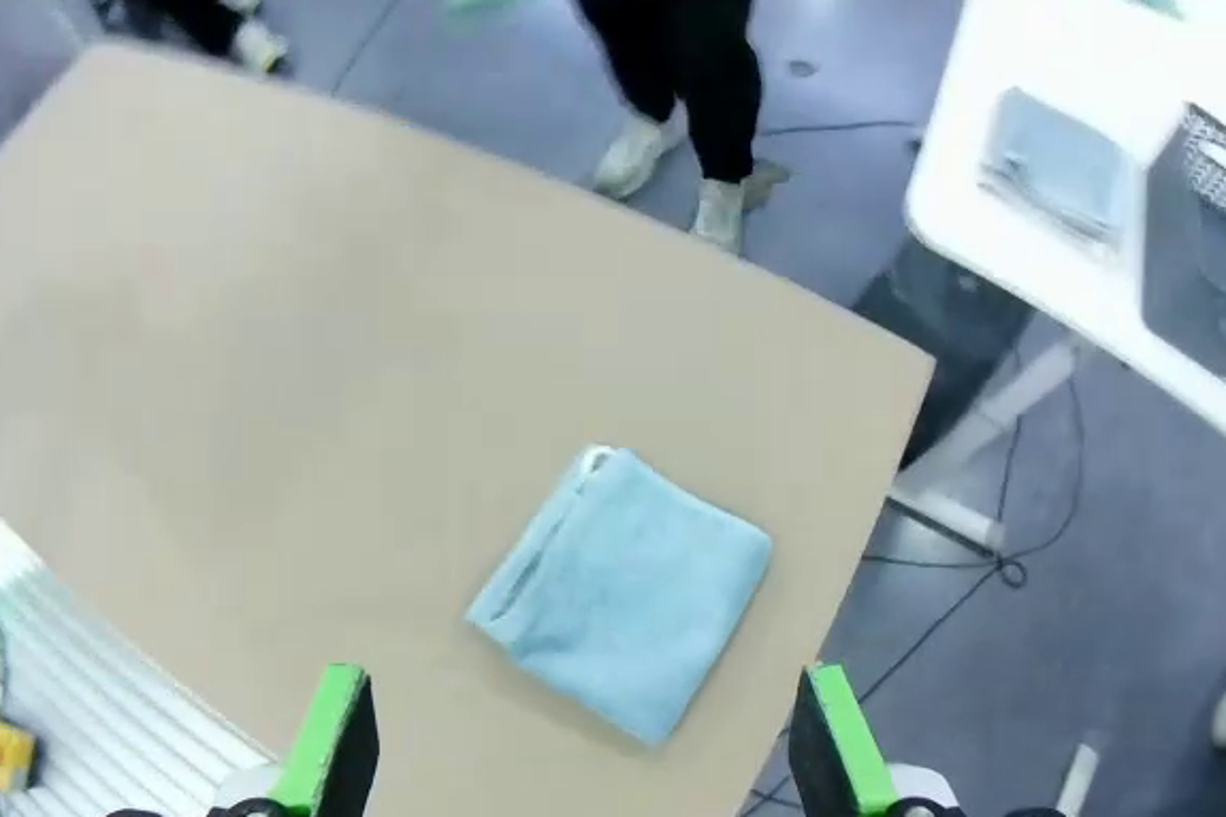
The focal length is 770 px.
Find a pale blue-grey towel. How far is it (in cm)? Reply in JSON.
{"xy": [625, 594], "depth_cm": 59.1}
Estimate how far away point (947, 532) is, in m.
1.514
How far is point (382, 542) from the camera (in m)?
0.630
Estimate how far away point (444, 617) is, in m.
0.611
